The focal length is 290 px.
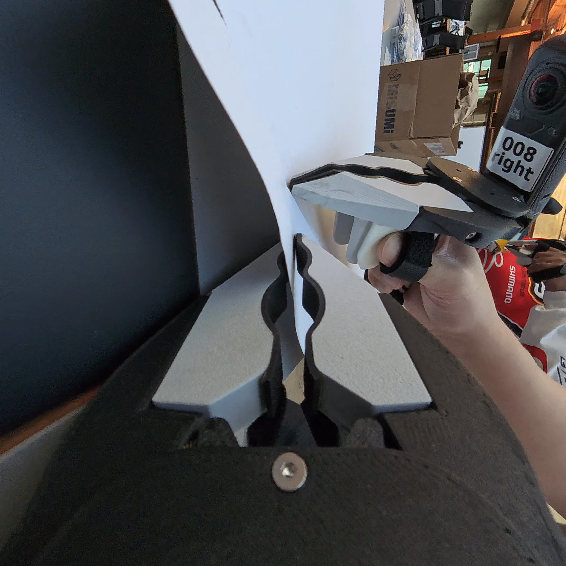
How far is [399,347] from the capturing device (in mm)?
77

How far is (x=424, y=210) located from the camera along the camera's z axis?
144mm

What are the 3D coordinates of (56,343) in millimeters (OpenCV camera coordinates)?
(-49, 13, 68)

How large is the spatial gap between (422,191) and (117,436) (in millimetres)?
167

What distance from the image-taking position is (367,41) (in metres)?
0.231

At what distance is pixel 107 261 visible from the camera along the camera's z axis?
0.245ft

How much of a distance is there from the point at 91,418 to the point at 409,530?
63 millimetres

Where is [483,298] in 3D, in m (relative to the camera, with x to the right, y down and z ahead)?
(0.145, 0.010, 0.205)

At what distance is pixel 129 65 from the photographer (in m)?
0.070

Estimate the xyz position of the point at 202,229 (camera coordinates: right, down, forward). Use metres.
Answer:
(-0.027, -0.019, 0.101)

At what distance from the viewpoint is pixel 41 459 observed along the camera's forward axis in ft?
0.229

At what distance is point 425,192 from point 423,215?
20 mm

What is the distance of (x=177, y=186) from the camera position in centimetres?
8.9

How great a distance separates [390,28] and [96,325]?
1.003 meters

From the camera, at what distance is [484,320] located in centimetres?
22.1

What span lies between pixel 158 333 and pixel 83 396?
0.070ft

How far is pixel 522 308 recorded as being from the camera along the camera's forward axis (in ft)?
2.208

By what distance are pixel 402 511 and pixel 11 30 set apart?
4.09 inches
